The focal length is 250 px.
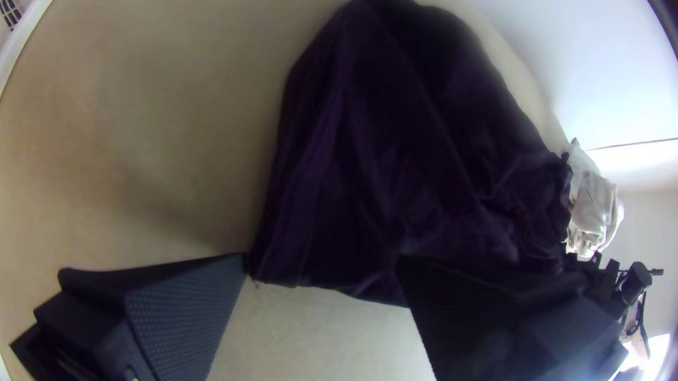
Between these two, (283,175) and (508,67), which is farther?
(508,67)

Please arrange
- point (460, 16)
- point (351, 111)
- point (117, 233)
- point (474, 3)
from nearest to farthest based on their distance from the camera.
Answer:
point (117, 233) < point (351, 111) < point (460, 16) < point (474, 3)

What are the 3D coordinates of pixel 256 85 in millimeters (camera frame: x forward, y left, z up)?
(125, 44, 58)

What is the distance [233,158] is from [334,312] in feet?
0.343

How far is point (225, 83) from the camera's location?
4.60 inches

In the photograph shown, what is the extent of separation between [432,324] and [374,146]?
103mm

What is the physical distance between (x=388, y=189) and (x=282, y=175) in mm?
64

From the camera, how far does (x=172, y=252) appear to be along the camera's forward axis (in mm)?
100

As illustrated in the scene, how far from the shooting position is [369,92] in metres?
0.151

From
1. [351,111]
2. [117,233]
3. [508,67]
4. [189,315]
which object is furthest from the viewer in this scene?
[508,67]

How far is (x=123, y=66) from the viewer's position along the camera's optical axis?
0.088 m

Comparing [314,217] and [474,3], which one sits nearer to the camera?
[314,217]

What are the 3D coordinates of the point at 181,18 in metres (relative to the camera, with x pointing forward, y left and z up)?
(0.103, 0.091, 0.104)

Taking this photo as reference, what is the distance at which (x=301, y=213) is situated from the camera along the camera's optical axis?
0.408 feet

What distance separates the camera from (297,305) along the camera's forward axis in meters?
0.129

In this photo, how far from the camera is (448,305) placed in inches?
2.72

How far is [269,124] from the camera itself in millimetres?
128

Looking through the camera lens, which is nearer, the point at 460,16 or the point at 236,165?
the point at 236,165

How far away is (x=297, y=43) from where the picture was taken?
137 mm

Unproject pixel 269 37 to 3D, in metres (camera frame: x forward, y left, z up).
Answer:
(0.130, 0.040, 0.094)

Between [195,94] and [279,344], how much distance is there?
0.145 metres

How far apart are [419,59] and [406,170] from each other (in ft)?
0.303

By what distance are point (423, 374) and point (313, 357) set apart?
0.123 meters
